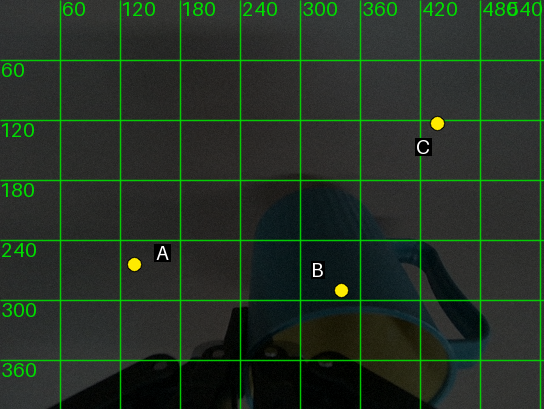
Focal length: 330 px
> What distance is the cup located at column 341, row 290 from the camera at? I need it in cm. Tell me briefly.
Maybe 12.2cm.
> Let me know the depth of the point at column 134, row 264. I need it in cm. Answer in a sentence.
That's 23.9cm.
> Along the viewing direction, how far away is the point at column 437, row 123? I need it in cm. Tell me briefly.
Depth: 19.3cm.
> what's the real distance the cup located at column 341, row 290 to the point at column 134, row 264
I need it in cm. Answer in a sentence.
The distance is about 17.4cm.
